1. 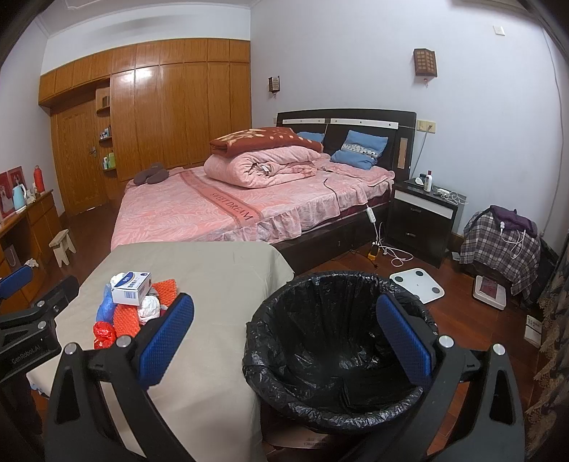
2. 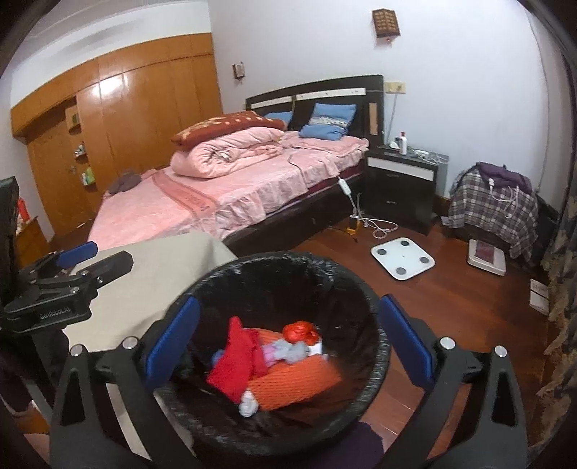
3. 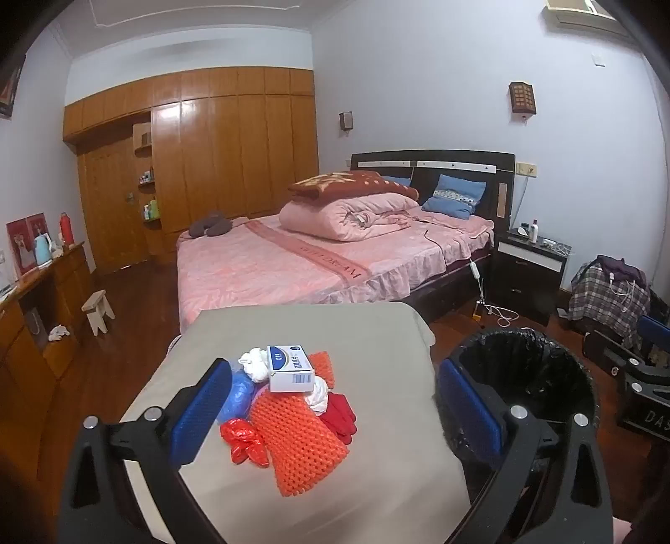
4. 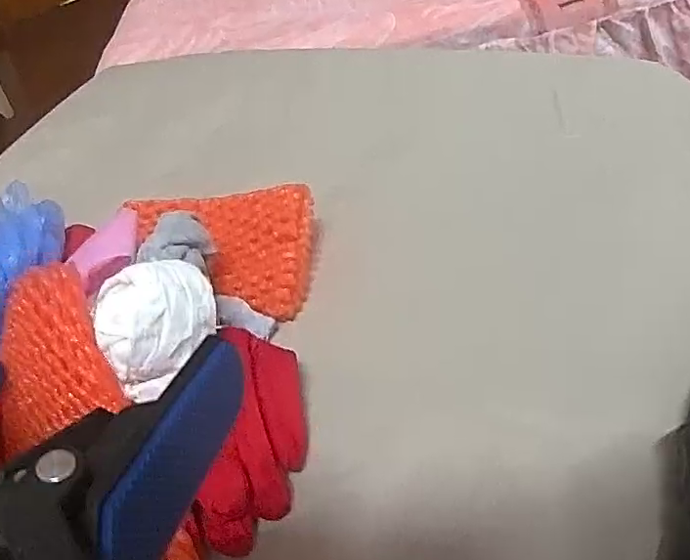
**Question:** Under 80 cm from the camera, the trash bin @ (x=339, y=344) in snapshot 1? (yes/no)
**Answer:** yes

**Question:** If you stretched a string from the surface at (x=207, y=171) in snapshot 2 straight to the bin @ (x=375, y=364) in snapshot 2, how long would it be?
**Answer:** approximately 120 cm

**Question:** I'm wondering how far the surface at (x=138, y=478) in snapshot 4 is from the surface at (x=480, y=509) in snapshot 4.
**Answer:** approximately 14 cm

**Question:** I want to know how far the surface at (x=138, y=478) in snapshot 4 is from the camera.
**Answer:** approximately 8 cm

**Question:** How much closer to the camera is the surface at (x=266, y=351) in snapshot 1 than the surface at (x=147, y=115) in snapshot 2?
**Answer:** 205 cm

